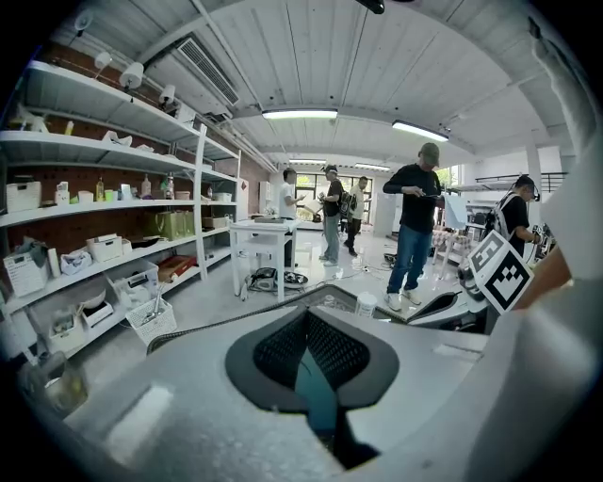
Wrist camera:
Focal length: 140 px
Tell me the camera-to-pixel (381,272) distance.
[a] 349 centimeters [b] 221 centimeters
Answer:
b
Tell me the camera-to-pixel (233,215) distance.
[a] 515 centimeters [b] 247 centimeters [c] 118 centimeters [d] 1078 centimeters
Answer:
b
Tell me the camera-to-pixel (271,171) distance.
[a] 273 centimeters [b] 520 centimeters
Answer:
b
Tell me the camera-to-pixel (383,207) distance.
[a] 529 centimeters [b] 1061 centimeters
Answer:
a
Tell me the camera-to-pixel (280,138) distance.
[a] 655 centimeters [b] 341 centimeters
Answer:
b
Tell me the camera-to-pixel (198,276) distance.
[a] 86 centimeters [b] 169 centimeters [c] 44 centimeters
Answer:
b
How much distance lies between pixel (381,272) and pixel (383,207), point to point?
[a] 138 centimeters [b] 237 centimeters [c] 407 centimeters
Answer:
c
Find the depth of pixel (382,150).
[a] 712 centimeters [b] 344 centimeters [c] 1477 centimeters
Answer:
b
